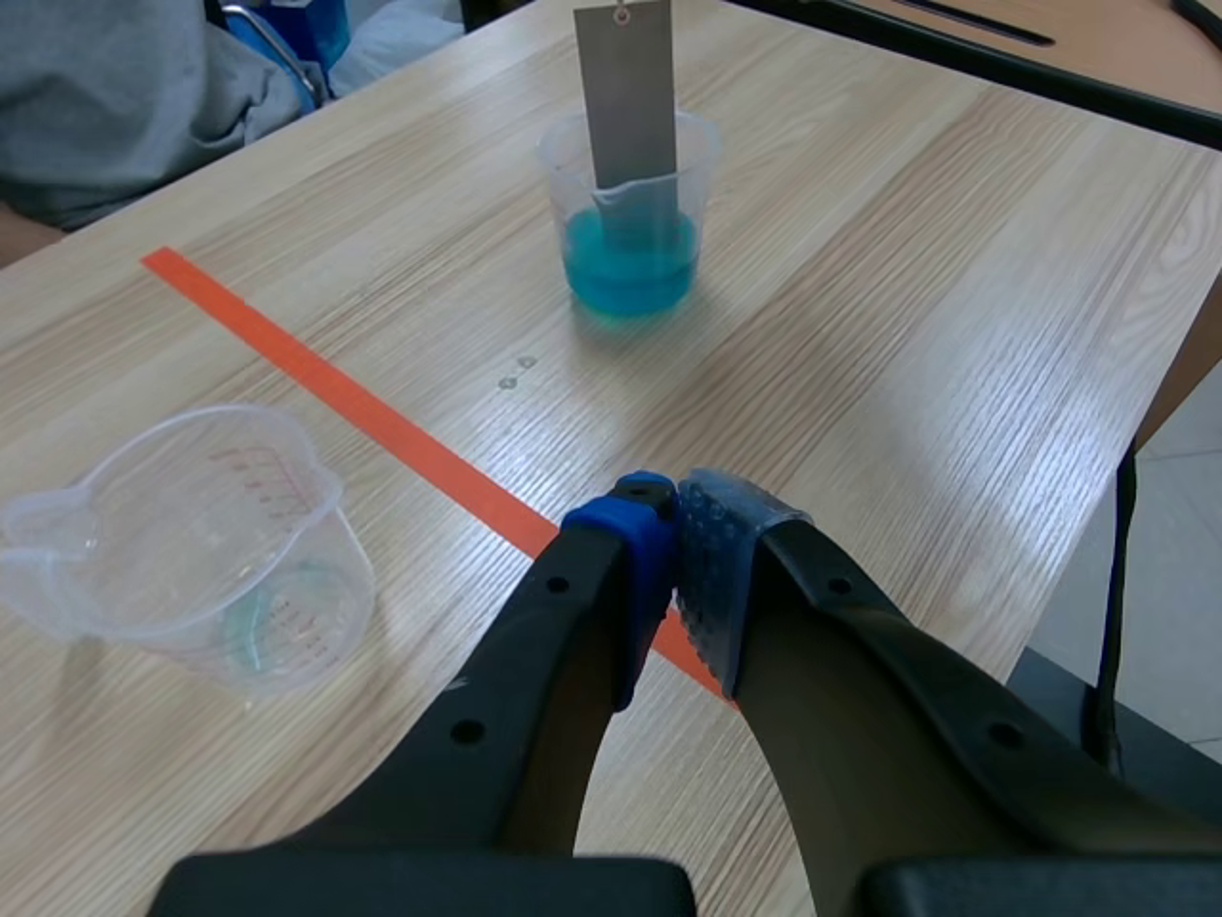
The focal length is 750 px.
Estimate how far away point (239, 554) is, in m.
0.334
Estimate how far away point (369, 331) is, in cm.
43.2
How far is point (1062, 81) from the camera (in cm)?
58.6
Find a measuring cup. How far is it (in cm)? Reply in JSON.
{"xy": [205, 549], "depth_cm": 31.6}
